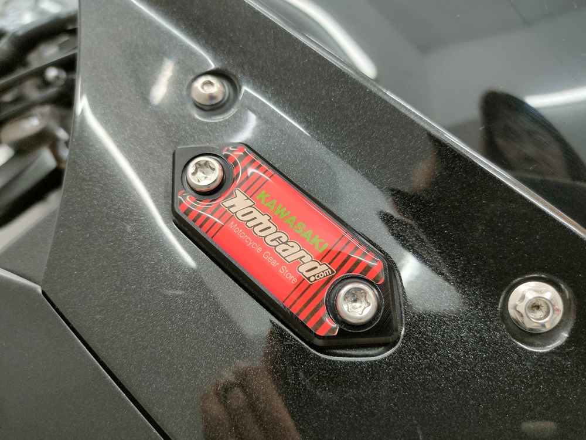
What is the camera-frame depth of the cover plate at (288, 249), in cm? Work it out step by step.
Opposite edges: (173, 154), (400, 337)
Actual span parallel to the image plane ~ 7.4 cm
Span in the image = sqrt((400 - 173)**2 + (337 - 154)**2) = 292 px
Focal length ~ 540 px
Depth = focal length * actual span / span in the image = 540 * 7.4 / 292 = 13.7 cm
